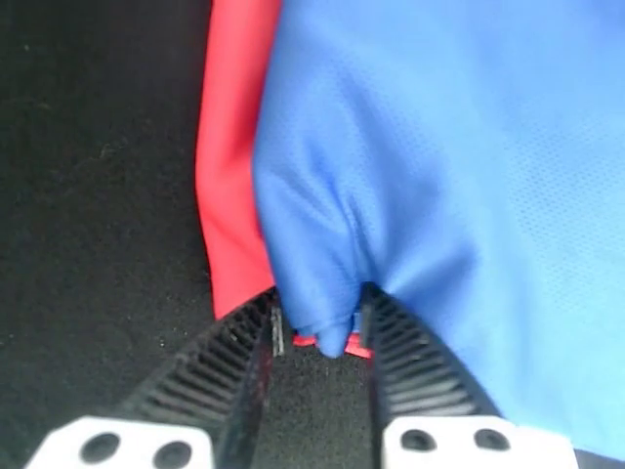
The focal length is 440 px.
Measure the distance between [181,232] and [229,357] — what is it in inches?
2.57

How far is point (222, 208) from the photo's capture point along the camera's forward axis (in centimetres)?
13.8

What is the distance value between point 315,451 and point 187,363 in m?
0.09

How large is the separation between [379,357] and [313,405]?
0.07 metres

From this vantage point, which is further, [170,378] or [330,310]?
[330,310]

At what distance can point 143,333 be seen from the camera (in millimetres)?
157

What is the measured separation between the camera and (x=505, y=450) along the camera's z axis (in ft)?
0.25

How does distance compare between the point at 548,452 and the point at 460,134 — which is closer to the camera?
the point at 548,452

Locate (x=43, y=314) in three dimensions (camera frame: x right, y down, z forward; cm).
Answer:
(-9.3, 3.0, 15.7)

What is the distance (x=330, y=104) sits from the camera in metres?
0.13

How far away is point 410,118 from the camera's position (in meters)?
0.13

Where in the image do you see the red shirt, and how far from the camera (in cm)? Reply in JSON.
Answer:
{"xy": [234, 157], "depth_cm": 13.7}

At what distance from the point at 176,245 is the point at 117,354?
4.5 centimetres

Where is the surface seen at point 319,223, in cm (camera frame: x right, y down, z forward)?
(0.4, -0.2, 12.8)

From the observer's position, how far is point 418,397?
8.8cm

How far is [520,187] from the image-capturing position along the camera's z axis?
13.4 cm

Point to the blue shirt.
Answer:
(439, 194)

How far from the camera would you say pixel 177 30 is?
0.473 ft
